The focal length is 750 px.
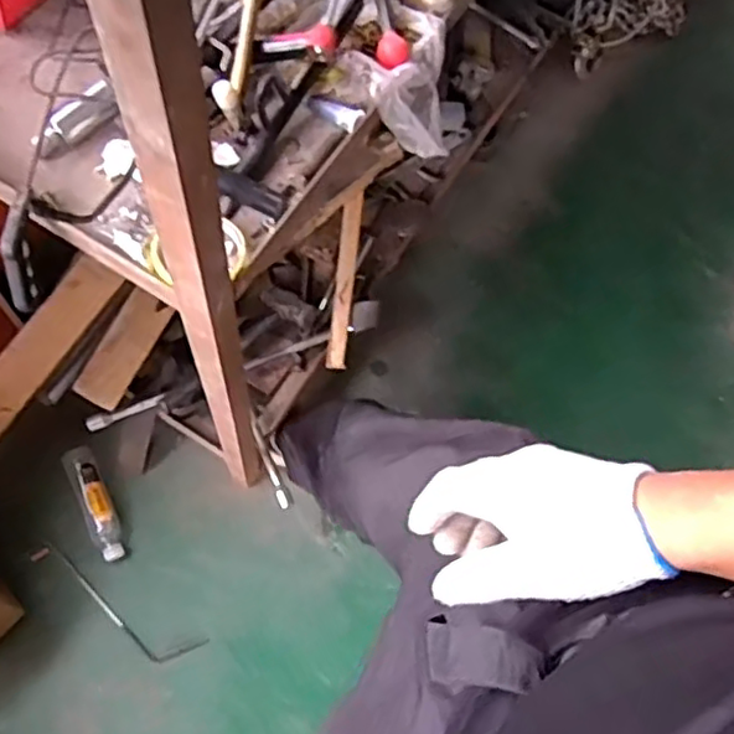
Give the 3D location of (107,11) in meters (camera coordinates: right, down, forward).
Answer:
(-0.133, -0.183, 0.384)

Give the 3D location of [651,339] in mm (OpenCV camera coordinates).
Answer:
(593, -58, 1558)

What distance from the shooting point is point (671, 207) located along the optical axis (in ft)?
5.59

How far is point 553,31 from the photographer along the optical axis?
1643mm

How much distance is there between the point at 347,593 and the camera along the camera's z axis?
1.34m

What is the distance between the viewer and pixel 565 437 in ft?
5.09

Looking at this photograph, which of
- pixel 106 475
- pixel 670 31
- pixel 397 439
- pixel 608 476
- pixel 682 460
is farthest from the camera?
pixel 670 31

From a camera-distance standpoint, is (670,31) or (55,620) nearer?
(55,620)

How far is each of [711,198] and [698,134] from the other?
18.4cm

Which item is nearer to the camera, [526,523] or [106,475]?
[526,523]

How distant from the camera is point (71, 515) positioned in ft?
4.35

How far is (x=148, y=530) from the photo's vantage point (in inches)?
53.08

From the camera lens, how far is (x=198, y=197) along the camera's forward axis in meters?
0.54

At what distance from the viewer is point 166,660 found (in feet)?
4.18

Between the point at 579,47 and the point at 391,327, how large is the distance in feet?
2.59

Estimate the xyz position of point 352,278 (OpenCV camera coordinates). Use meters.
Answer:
(-0.026, -0.160, 1.350)

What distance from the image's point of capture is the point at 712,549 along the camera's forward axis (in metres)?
0.38

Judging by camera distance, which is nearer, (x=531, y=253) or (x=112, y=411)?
(x=112, y=411)

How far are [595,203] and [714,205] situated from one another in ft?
0.93

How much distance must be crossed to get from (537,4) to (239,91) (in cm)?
121.7

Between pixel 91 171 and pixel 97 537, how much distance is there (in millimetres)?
748

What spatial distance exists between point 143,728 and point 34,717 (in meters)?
0.18

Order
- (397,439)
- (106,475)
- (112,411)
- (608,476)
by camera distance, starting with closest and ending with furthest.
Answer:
(608,476) < (397,439) < (112,411) < (106,475)
